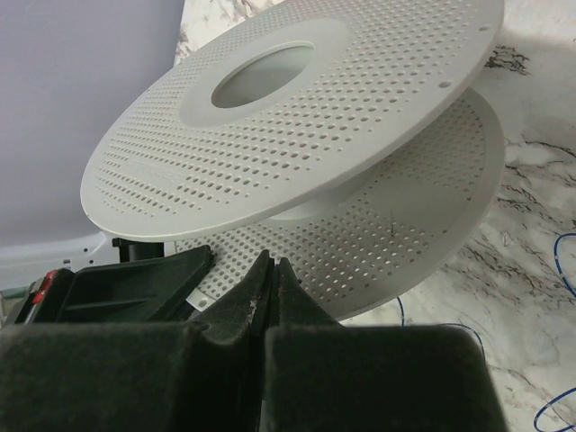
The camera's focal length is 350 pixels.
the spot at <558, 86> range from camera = 0.228 m
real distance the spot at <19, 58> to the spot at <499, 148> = 0.700 m
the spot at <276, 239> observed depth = 0.176 m
